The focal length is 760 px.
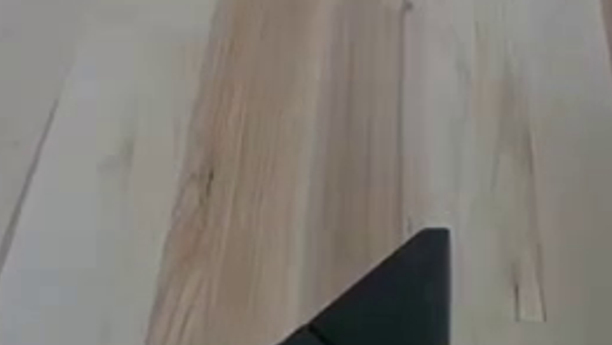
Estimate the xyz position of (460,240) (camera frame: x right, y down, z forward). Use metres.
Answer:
(0.056, 0.025, 0.272)

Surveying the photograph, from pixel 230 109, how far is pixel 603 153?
15.0 centimetres

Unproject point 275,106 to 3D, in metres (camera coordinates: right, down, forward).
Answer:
(-0.010, -0.025, 0.292)

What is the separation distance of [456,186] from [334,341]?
0.217 metres

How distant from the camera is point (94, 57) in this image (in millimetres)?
294

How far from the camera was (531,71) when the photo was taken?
31.9cm

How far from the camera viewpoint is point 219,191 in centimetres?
27.1

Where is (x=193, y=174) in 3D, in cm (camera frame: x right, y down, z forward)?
(-3.6, 0.1, 27.4)

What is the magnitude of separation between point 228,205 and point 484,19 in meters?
0.144

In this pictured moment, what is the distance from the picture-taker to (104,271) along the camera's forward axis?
0.253m

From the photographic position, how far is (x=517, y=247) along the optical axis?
10.76 inches

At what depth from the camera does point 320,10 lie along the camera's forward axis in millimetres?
321

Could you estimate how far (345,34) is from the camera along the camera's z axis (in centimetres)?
31.5

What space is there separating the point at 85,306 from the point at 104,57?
9.4cm

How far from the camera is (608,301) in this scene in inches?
10.47

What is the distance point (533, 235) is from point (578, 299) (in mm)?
29

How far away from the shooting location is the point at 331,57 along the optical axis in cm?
30.9

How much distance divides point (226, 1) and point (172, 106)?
0.056m

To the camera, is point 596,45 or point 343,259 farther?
point 596,45

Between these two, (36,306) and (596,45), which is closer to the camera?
(36,306)
